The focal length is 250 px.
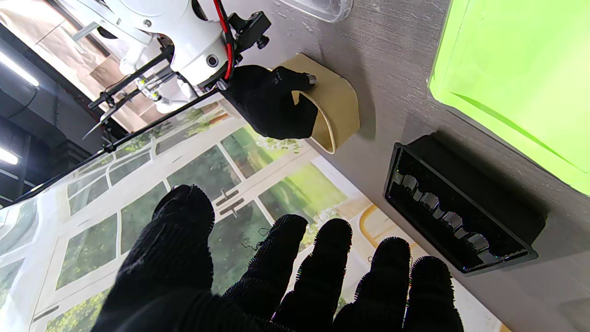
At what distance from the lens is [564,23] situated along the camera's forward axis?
113 millimetres

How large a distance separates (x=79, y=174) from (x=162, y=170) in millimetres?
470

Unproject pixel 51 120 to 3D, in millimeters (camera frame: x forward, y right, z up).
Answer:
(3575, -3399, 802)

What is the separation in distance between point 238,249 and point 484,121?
505 millimetres

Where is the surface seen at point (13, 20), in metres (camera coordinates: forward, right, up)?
(2.162, -2.431, 1.383)

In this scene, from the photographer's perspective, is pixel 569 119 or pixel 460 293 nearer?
pixel 569 119

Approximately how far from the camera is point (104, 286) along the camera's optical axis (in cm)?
62.8

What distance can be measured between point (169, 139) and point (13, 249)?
2.120 ft

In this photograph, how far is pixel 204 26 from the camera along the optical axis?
256mm

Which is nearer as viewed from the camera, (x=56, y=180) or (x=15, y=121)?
(x=56, y=180)

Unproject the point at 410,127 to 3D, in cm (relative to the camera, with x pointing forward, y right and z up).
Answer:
(29.1, 14.1, 5.6)

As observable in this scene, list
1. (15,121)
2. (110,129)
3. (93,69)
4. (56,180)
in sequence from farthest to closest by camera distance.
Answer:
1. (110,129)
2. (15,121)
3. (93,69)
4. (56,180)

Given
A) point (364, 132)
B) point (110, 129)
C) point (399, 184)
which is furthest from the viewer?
point (110, 129)

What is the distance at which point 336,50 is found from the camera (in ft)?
1.045

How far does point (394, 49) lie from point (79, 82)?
11.591 feet

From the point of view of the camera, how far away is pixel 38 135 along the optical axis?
3.520m

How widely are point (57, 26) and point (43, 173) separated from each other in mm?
2094

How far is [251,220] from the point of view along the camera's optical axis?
0.604 meters

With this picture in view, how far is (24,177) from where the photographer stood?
315.0 cm

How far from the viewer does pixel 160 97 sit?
2416 mm

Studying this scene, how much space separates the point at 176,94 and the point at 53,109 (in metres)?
2.663

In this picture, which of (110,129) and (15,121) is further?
(110,129)

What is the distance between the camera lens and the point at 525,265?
0.857 ft
